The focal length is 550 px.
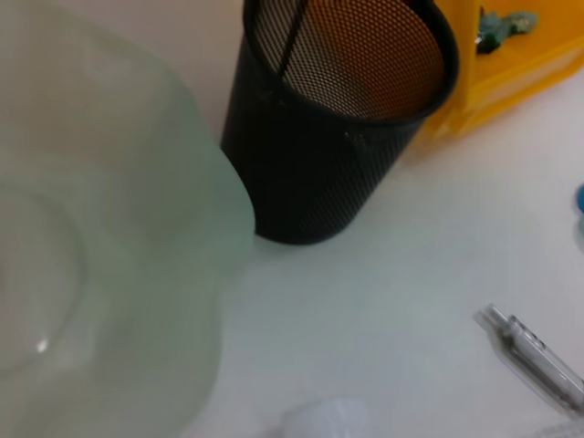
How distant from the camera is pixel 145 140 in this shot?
0.824 ft

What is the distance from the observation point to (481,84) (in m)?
0.27

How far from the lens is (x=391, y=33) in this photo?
0.24 metres

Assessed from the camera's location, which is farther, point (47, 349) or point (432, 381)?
point (432, 381)

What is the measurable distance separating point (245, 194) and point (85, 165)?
88mm

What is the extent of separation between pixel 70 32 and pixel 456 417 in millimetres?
247

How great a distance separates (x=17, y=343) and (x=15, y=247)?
43mm

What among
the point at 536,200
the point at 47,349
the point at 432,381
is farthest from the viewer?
the point at 536,200

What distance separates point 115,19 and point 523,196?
0.26m

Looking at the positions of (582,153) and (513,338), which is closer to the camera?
(513,338)

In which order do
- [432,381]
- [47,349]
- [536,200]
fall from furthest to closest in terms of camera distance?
1. [536,200]
2. [432,381]
3. [47,349]

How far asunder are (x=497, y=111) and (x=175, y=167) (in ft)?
0.59

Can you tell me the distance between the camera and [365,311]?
0.27m

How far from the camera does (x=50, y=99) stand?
0.26m

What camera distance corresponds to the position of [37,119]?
10.22 inches

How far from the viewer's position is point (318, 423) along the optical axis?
24.5cm

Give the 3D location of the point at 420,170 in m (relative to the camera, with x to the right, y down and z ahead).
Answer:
(0.077, -0.029, 0.320)

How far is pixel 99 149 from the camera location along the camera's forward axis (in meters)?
0.26

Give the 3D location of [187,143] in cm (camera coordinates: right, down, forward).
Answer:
(-4.2, -3.3, 23.7)

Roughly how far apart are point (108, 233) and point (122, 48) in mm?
83

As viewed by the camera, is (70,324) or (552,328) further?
(552,328)

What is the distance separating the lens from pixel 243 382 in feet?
0.81

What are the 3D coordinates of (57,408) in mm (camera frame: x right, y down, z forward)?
(-89, 73, 220)
